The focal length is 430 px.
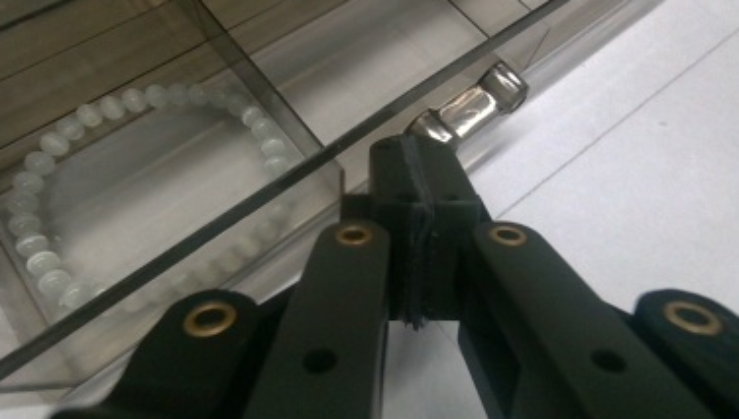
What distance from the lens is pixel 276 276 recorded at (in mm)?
99

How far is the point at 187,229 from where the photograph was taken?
10.9 centimetres

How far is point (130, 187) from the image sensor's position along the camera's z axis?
11.3cm

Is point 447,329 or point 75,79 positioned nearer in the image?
point 447,329

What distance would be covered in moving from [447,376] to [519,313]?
4.4 cm

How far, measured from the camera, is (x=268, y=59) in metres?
0.131

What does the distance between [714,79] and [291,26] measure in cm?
13.6

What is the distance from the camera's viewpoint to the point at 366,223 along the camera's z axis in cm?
8.1

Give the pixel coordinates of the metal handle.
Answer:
[470, 109]

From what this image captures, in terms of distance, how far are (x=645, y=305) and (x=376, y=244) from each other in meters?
0.043

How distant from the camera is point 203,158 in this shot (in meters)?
0.117

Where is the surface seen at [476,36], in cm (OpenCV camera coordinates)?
(3.5, -5.6, 13.8)

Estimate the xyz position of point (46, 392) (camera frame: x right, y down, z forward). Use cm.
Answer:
(-6.5, 3.7, 8.6)

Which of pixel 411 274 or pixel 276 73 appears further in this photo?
pixel 276 73

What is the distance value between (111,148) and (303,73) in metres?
0.058

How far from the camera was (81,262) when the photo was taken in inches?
4.14

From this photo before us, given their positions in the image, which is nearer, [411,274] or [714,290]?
[411,274]

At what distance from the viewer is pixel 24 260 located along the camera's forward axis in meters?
0.105
